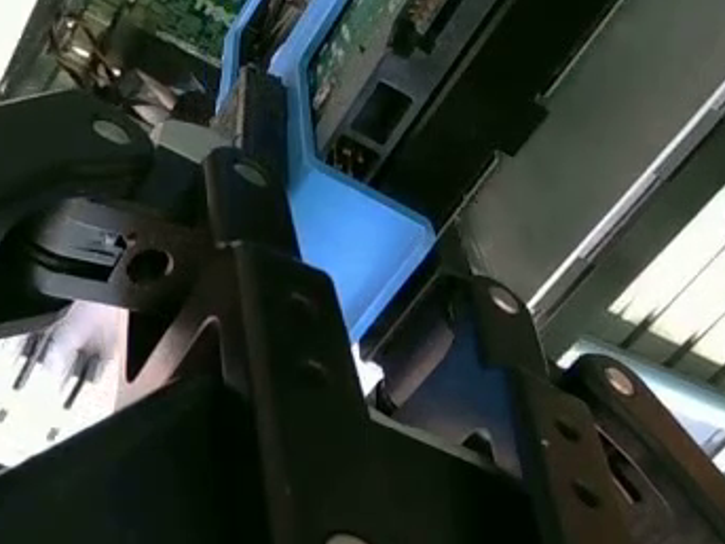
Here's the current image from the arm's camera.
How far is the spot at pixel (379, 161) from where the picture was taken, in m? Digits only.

0.138

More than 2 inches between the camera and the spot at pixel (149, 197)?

yep

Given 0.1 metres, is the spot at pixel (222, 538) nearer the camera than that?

yep

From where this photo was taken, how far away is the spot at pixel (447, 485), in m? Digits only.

0.088

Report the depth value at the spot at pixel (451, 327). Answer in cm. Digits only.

12.7

